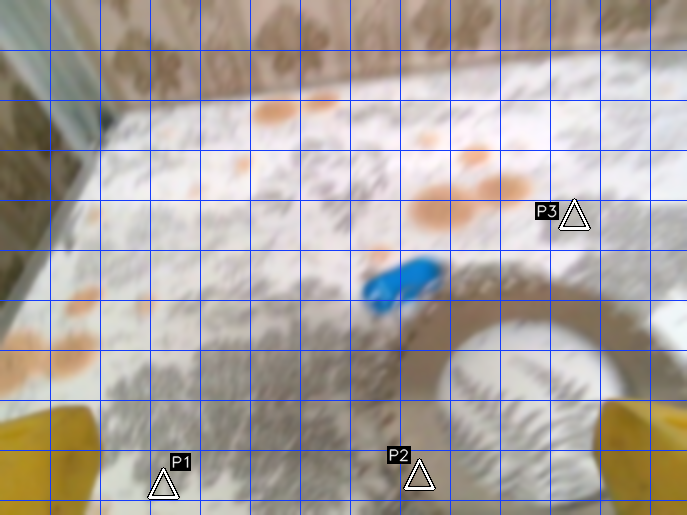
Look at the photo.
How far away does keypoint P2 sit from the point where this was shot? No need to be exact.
Approx. 22 cm.
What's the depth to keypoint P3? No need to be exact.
Approx. 30 cm.
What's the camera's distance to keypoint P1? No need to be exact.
Approx. 24 cm.
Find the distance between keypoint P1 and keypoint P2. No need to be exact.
Approx. 12 cm.
